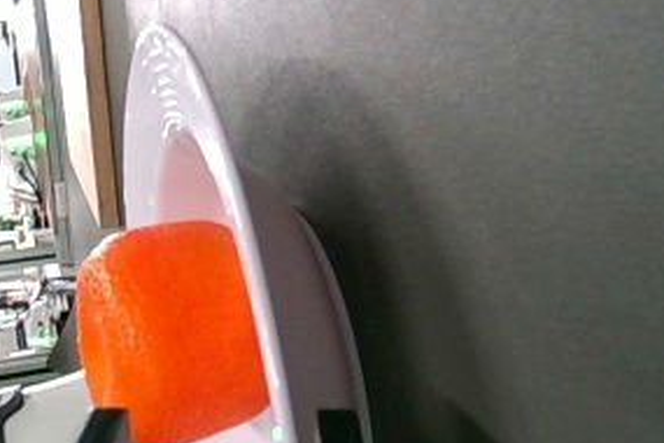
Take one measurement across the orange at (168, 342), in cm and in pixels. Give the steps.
True span ~ 5.4 cm
Endpoints: (142, 226), (191, 442)
Span in pixels = sqrt((191 - 142)**2 + (442 - 226)**2) = 221 px
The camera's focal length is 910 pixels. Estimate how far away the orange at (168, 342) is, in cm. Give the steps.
Distance from the camera = focal length * true span / span in pixels = 910 * 5.4 / 221 = 22.2 cm
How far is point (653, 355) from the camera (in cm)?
11.8
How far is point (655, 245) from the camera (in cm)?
11.6
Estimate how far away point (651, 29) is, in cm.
11.3
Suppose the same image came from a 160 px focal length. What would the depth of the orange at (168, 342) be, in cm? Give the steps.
Distance from the camera = focal length * true span / span in pixels = 160 * 5.4 / 221 = 3.9 cm
